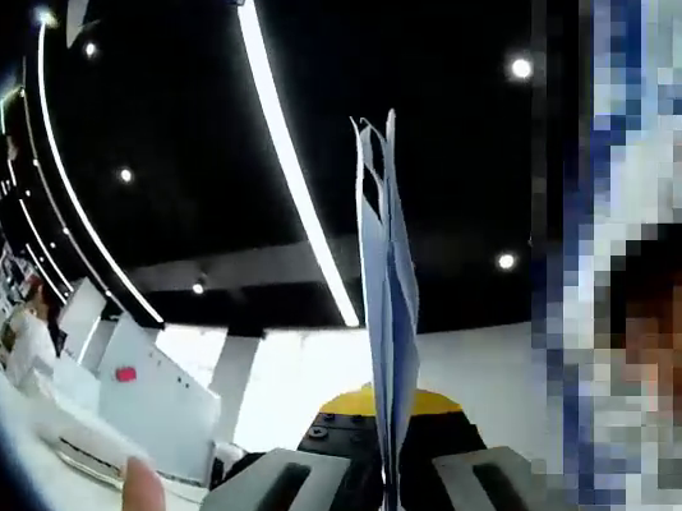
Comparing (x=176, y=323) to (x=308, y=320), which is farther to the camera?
(x=176, y=323)

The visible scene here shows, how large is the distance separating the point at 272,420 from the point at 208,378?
3.859 feet

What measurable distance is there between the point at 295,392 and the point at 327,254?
1617 mm

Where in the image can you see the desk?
(41, 464)

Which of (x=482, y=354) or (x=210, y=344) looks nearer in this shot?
(x=482, y=354)

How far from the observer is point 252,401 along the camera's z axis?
2.648m

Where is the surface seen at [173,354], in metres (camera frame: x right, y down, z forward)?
(-2.735, 1.503, 3.463)

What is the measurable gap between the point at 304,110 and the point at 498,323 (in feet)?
9.286

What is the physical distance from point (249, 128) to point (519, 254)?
2633mm

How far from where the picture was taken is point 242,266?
2793 mm

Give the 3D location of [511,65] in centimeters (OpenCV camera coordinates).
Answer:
(110.9, -135.5, 124.1)

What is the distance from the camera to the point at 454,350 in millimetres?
2414

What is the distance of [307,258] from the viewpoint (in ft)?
8.507

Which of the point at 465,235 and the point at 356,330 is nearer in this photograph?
the point at 465,235

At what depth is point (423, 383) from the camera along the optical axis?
226.6 cm

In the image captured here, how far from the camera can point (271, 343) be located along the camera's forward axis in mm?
3267

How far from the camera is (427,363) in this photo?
7.920 feet

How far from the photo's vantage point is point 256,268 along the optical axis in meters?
2.789
